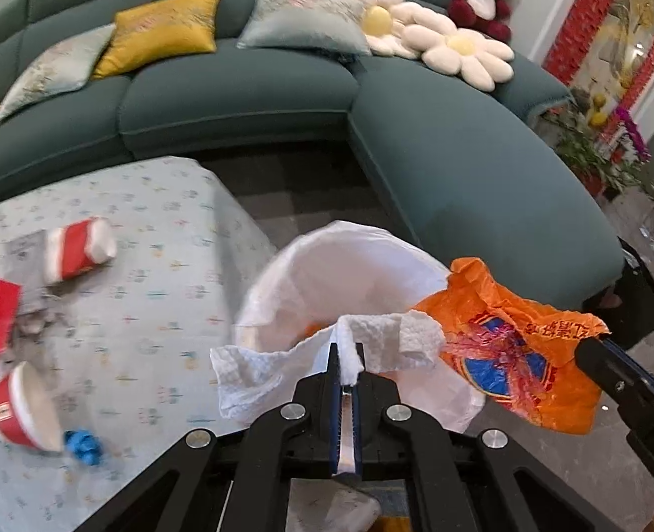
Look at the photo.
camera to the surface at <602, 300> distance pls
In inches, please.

Roughly 33.1 in.

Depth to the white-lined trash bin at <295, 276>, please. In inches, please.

Its depth is about 12.5 in.

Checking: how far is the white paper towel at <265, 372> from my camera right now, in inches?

Its depth is about 5.7 in.

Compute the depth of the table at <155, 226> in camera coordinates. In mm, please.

335 mm from the camera.

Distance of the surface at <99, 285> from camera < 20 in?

yes

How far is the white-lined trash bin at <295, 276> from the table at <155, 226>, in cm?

Roughly 18.9 cm in a straight line.

